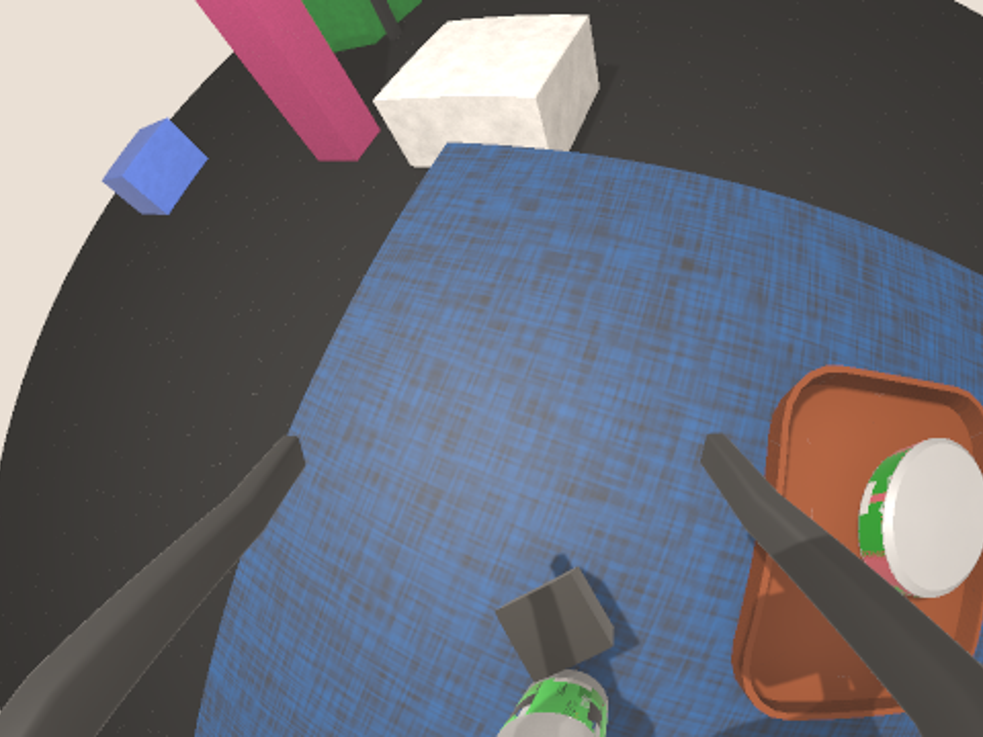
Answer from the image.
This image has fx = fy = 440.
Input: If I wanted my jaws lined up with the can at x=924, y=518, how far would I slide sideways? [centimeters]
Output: 20.8 centimeters to the right.
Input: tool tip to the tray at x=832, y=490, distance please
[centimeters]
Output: 20.1 centimeters.
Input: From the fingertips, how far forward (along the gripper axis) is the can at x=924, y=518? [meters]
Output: 0.007 meters.
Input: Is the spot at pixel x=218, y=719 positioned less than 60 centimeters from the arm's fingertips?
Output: Yes.
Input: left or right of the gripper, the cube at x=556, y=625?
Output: Right.
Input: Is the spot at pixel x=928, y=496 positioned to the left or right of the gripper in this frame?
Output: Right.
